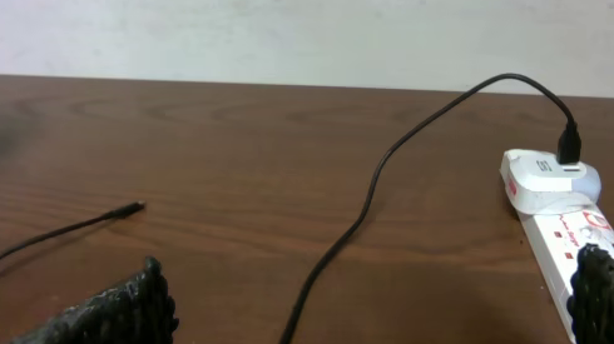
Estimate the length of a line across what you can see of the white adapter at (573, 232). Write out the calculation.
Real span ≈ 6.5 cm
Opposite edges: (532, 250), (605, 219)
Span in the image = √((605 − 532)² + (250 − 219)²) = 79 px
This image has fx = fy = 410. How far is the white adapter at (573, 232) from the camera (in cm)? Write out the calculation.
Depth = focal length × real span / span in the image = 410 × 6.5 / 79 = 33.7 cm
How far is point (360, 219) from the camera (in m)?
0.365
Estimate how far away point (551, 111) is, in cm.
56.1
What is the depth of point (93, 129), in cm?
50.5
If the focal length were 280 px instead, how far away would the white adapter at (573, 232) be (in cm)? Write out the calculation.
Depth = focal length × real span / span in the image = 280 × 6.5 / 79 = 23.0 cm
